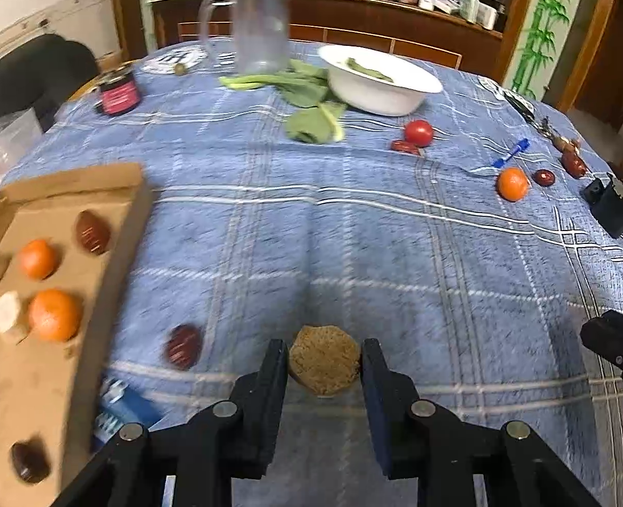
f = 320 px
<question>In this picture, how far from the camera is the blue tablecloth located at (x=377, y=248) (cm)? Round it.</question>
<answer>22</answer>
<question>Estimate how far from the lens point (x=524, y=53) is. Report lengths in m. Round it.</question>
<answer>0.71</answer>
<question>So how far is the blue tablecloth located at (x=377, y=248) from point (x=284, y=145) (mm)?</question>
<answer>131</answer>
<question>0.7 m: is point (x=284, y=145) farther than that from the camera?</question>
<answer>No</answer>
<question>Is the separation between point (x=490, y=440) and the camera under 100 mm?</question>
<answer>Yes</answer>
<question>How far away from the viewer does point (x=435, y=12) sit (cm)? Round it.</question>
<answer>64</answer>
